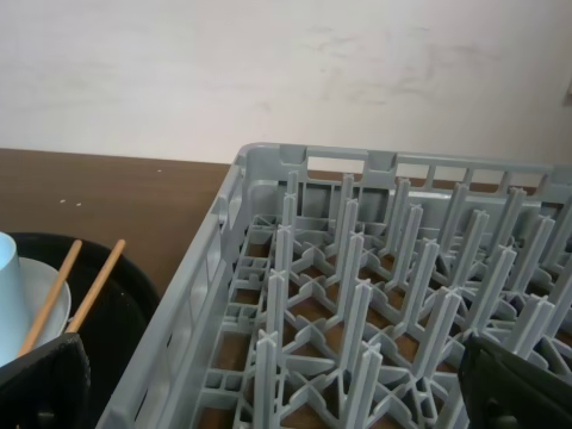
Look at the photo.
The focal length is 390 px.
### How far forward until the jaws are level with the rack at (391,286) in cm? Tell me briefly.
22.9 cm ahead.

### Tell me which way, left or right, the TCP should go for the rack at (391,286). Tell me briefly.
Right.

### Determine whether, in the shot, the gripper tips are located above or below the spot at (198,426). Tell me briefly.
In the shot, the gripper tips are above the spot at (198,426).

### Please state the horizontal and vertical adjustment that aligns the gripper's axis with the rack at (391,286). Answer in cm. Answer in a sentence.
The gripper should go 11.3 cm to the right and 14.1 cm down.

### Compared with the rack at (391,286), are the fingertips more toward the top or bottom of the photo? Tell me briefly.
The fingertips are closer to the bottom edge than the rack at (391,286).

